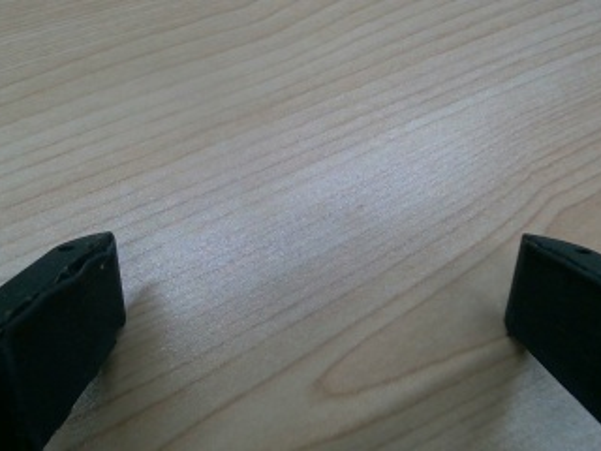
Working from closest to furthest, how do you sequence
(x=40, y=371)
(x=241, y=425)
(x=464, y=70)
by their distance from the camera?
(x=40, y=371) → (x=241, y=425) → (x=464, y=70)

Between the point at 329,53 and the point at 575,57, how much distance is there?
8.3 cm

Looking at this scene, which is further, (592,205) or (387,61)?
(387,61)

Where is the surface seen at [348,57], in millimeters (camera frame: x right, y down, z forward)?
(16, -57, 139)

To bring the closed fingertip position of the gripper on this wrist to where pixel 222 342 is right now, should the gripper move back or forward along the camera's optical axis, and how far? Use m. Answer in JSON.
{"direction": "back", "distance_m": 0.020}

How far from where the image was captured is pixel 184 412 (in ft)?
0.286

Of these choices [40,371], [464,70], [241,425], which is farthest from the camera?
[464,70]

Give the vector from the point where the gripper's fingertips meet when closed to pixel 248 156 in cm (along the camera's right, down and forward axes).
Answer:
(-1.7, -2.8, 0.4)

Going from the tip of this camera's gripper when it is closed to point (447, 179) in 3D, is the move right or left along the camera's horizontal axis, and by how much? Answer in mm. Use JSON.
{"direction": "right", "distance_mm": 40}

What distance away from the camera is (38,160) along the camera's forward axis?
11.3cm

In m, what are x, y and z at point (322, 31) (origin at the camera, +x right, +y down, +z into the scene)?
(0.007, -0.068, 0.144)

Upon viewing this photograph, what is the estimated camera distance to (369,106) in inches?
5.08

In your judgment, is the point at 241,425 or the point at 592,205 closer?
the point at 241,425

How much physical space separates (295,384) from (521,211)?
76mm

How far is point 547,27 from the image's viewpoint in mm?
150

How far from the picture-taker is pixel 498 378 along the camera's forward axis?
3.74 inches

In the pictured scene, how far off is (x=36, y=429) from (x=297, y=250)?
0.216 ft

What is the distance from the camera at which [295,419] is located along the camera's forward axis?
0.088 m

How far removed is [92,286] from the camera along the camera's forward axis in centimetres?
7.3

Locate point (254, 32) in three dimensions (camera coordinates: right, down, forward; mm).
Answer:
(-16, -68, 142)

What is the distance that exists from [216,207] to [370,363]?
5.6 centimetres

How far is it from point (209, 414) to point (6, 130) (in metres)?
0.104

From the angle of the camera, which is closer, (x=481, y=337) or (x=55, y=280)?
(x=55, y=280)

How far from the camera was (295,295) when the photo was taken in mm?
101

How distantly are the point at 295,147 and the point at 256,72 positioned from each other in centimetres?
3.3

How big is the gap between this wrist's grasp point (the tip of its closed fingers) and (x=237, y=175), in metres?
0.029

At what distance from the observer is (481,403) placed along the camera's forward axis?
3.64 inches
